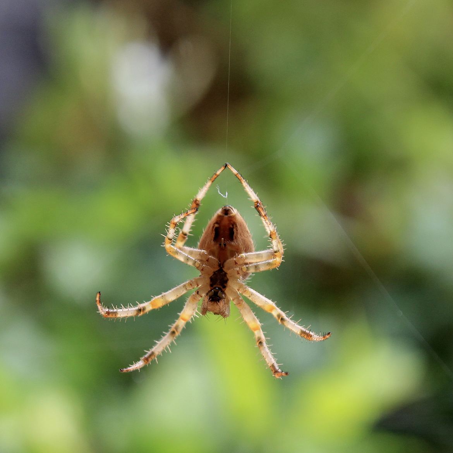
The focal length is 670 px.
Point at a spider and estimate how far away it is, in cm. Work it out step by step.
Pixel: (219, 275)
Edges: (127, 371), (261, 203)
Size in the image = √((261 - 127)² + (371 - 203)²) = 215 px
Actual size ≈ 2.3 cm
Distance = focal length × actual size / size in the image = 670 × 2.3 / 215 = 7.2 cm
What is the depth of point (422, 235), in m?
0.09
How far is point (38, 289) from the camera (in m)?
0.09
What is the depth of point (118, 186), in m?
0.09
